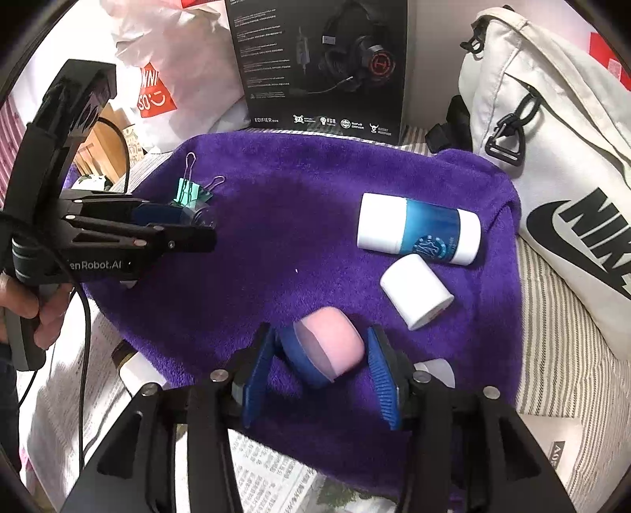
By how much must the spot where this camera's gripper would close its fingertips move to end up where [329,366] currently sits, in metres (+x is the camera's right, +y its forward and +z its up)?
(0.003, -0.025, -0.008)

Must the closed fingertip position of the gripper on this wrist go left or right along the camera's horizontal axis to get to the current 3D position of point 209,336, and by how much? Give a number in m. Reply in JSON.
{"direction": "left", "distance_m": 0.070}

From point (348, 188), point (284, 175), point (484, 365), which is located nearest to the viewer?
point (484, 365)

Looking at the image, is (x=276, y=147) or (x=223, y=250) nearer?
(x=223, y=250)

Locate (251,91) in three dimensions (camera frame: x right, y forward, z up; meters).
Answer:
(-0.093, 0.252, 0.237)

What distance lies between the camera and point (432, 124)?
27.7 cm

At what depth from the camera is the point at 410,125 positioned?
0.29 metres

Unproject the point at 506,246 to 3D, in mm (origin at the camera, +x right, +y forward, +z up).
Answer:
(116, 119, 14)

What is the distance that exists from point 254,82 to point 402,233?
0.917ft

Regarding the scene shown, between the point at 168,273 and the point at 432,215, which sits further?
the point at 168,273

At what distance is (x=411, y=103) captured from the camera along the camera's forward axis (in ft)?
0.87

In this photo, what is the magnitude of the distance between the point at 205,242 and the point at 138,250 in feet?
0.21

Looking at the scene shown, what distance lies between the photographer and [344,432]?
3.94 inches

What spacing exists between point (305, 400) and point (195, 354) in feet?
0.24

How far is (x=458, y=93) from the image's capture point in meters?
0.22

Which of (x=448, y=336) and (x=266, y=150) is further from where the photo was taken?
(x=266, y=150)

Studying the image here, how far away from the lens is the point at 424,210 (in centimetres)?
13.0

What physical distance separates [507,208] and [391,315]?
0.12 metres

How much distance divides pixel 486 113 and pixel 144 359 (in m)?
0.29

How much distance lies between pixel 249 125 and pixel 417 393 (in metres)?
0.38

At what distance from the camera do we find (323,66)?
7.76 inches

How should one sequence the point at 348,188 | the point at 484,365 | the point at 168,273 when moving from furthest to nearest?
the point at 348,188 > the point at 168,273 > the point at 484,365

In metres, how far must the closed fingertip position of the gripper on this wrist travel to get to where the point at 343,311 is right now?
0.02

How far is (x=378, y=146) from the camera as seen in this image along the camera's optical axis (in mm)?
178

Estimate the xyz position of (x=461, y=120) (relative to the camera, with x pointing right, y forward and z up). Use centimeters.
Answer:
(17.2, 21.8, 18.1)

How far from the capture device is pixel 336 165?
197mm

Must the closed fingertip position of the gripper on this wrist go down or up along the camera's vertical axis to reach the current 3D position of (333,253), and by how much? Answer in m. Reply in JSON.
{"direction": "up", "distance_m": 0.046}
